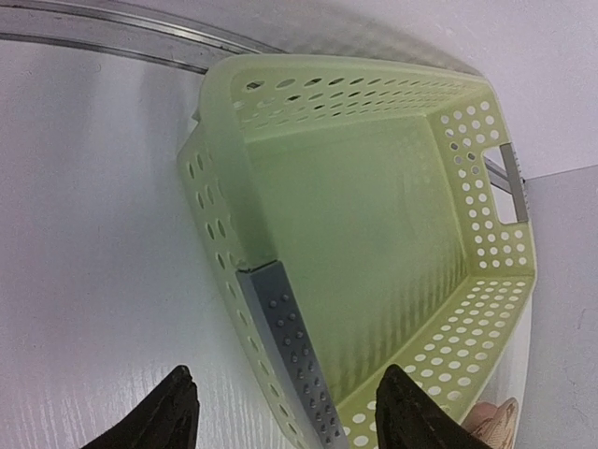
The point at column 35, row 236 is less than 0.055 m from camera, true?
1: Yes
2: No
2: No
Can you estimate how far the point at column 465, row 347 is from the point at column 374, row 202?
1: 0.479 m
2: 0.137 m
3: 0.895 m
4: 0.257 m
2: 0.137 m
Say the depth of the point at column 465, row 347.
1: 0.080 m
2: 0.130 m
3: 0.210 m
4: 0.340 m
3: 0.210 m
